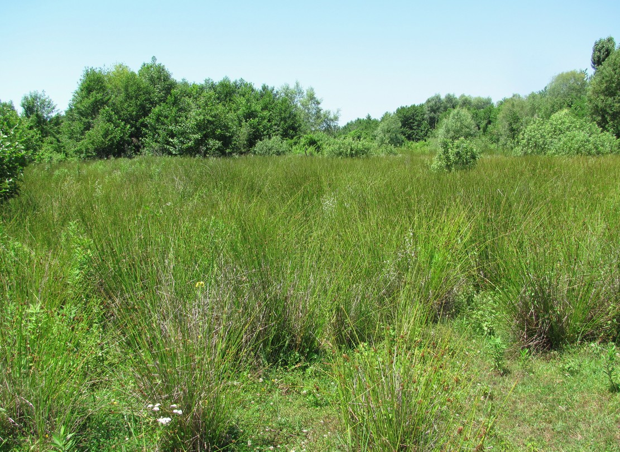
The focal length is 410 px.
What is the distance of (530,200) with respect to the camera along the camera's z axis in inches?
208

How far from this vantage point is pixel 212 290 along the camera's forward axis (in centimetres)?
271

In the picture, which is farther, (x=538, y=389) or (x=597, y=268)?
(x=597, y=268)

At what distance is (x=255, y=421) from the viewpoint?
2.49 meters

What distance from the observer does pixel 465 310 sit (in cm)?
399

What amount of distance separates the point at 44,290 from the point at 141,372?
1.39 metres

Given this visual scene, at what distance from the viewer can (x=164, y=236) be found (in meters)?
3.77

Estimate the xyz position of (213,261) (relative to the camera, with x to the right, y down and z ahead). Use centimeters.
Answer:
(-79, 29, 338)

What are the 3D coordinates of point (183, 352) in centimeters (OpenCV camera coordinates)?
(-67, 67, 220)

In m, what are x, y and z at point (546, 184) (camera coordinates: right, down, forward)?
(3.51, -0.61, 6.13)

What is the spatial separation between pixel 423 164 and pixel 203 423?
28.9ft

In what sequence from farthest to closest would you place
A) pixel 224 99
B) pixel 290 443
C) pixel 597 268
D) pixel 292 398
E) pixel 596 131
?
1. pixel 224 99
2. pixel 596 131
3. pixel 597 268
4. pixel 292 398
5. pixel 290 443

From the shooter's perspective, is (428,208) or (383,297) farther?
(428,208)

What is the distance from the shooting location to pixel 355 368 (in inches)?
80.9

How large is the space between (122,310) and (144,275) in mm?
723

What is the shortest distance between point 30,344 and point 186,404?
3.18ft

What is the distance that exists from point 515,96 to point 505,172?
6621 centimetres

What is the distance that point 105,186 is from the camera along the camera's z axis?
7094mm

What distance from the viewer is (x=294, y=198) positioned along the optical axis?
6055 millimetres

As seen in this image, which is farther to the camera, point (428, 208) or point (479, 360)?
point (428, 208)

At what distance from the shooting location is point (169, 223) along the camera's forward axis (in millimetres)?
3994

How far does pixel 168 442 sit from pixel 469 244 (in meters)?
3.66

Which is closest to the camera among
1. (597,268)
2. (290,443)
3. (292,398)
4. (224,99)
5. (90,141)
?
(290,443)
